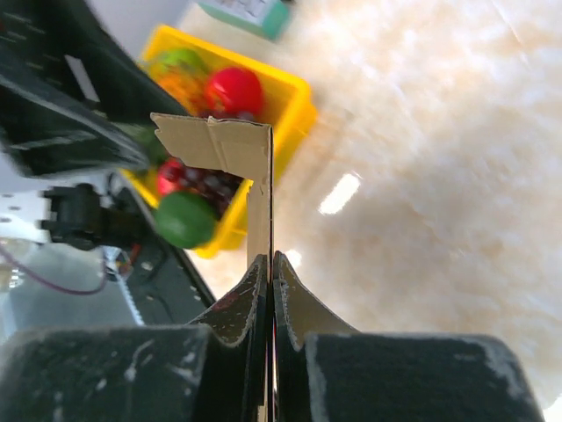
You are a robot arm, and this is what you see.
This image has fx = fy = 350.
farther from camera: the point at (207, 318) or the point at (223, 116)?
point at (223, 116)
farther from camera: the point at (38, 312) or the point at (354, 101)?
point at (38, 312)
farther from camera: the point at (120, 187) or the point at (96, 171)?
point at (120, 187)
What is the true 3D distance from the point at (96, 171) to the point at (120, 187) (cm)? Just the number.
46.0
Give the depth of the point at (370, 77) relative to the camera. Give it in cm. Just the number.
41.7
